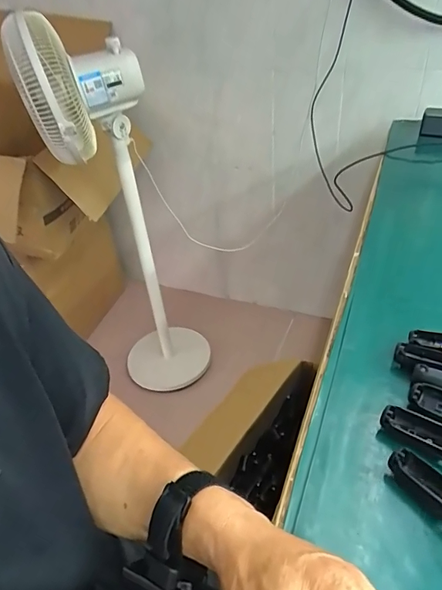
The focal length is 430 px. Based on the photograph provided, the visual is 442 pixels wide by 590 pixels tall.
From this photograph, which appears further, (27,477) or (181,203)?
(181,203)

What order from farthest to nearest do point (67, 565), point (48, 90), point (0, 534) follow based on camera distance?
1. point (48, 90)
2. point (67, 565)
3. point (0, 534)

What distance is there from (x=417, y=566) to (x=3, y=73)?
6.063 feet

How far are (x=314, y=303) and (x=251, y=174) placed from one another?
51.2 cm

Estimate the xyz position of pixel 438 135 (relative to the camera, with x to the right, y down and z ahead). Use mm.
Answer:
(503, -369, 997)

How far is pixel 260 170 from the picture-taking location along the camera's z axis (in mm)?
1376

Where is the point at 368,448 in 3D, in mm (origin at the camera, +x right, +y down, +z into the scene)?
(133, 138, 388)

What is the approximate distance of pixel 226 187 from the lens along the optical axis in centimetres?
147.5

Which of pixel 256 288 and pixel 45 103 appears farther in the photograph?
pixel 256 288

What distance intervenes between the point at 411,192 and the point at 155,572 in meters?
1.040

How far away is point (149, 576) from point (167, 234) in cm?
141.8

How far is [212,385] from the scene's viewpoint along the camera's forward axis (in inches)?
56.53

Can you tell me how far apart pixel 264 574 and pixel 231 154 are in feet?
4.317

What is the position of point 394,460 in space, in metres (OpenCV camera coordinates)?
(0.145, 0.138, 0.359)

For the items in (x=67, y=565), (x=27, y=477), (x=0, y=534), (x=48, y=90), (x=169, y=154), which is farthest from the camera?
(x=169, y=154)

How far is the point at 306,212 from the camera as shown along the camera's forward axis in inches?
53.24

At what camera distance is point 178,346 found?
5.013 feet

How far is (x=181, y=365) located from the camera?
149.2 centimetres

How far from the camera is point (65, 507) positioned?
30.3 centimetres

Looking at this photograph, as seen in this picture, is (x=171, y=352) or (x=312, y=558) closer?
(x=312, y=558)

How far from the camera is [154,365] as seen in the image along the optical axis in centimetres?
148.5

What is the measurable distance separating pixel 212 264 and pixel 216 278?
63 mm

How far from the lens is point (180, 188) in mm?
1545
